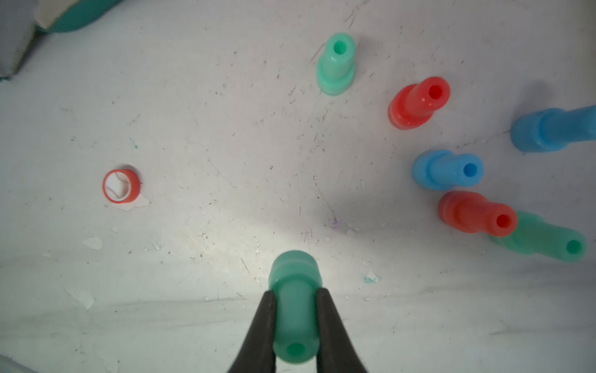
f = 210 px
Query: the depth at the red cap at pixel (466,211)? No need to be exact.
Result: 13 centimetres
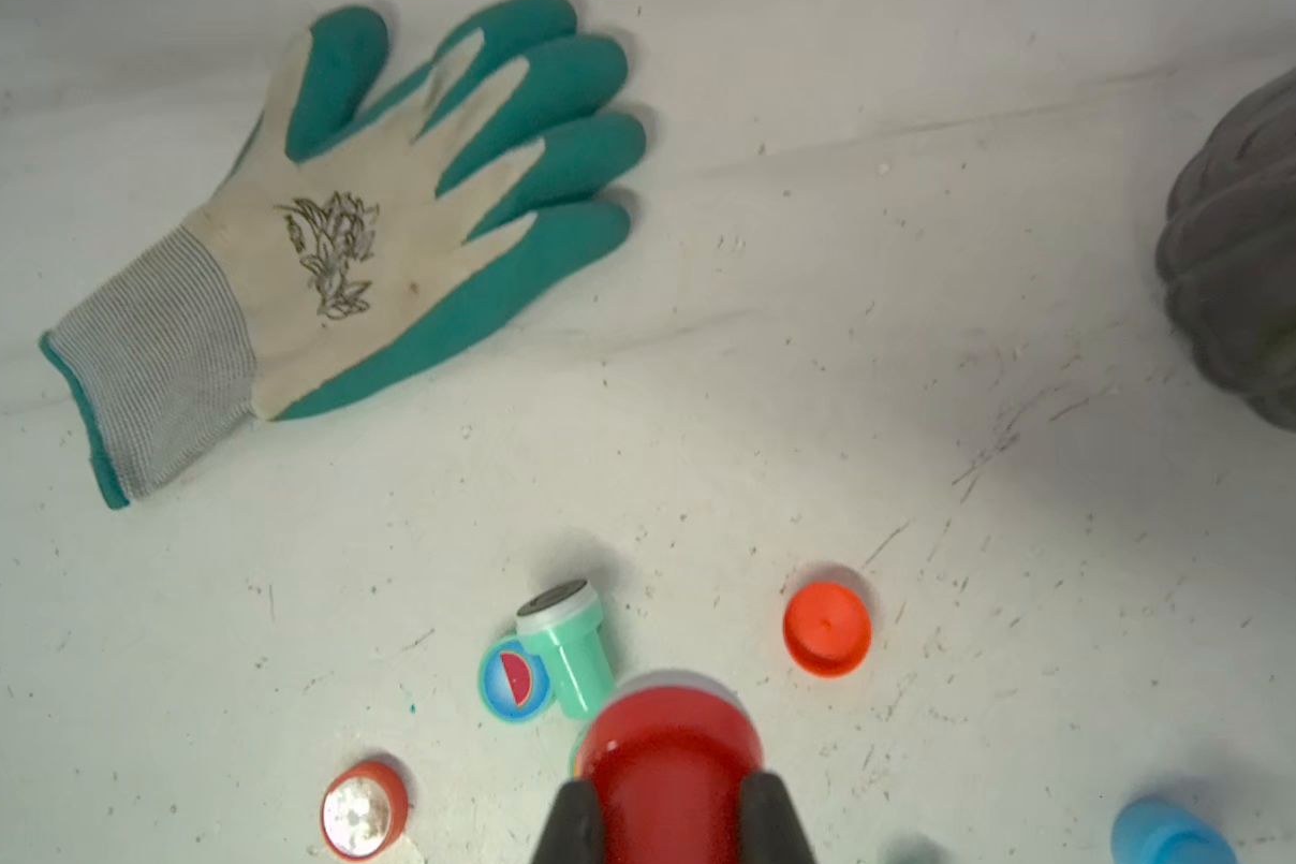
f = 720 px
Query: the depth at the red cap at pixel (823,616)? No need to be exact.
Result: 23 centimetres
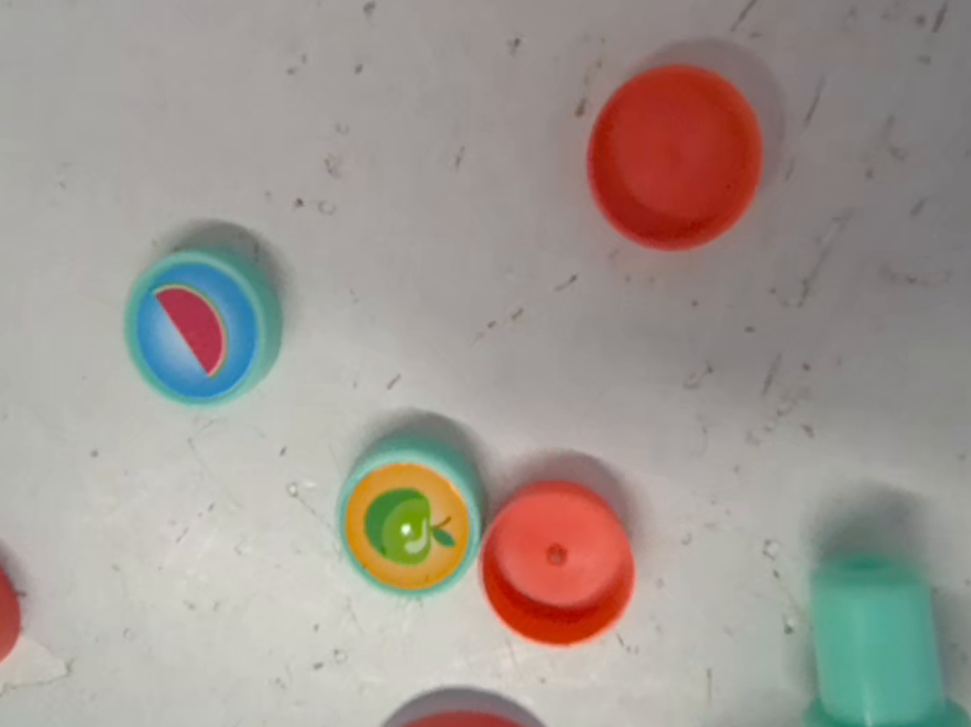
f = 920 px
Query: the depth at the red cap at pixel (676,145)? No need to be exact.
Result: 15 centimetres
